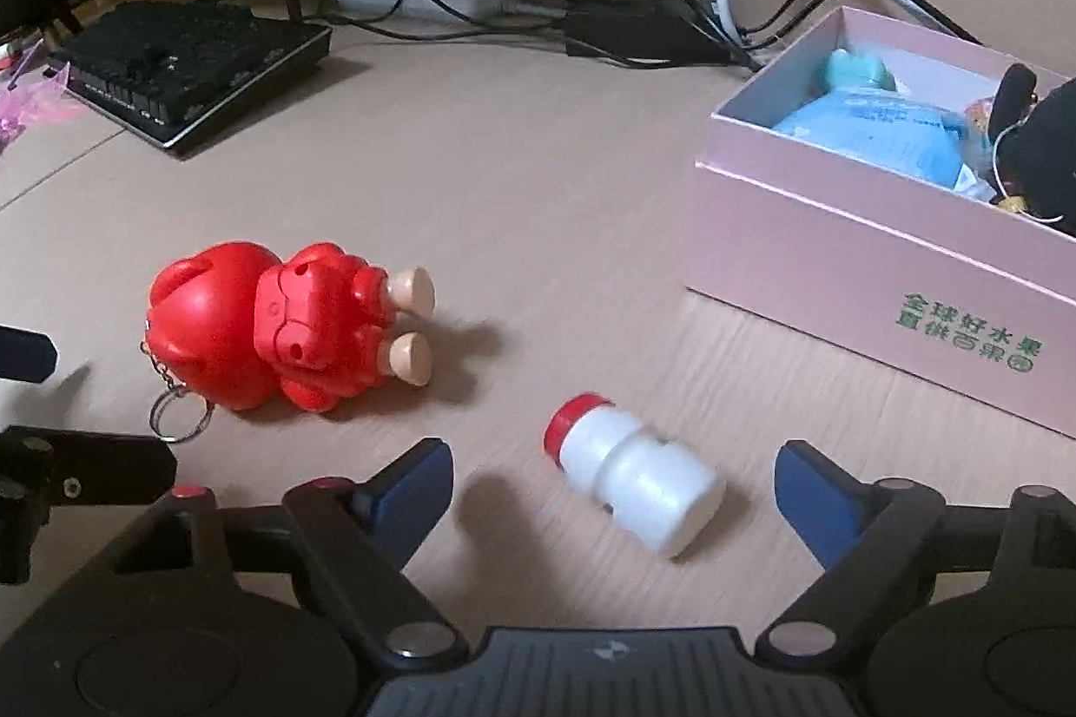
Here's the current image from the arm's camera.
Question: Approaching the small white bottle at [638, 483] to sweep it apart from the red toy: come at it from the left or right, in camera terms?
Answer: Left

Question: If the small white bottle at [638, 483] and the red toy were swept leftward together in the camera's view, which of the small white bottle at [638, 483] or the red toy would be at the back, liable to be bumped from behind?
Answer: The small white bottle

